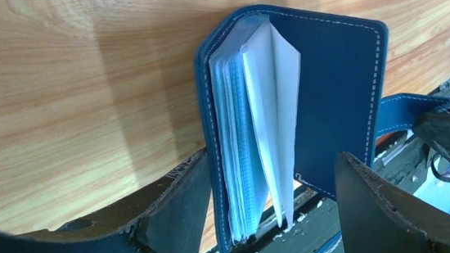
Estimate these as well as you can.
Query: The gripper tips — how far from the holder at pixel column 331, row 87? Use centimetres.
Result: 4.3
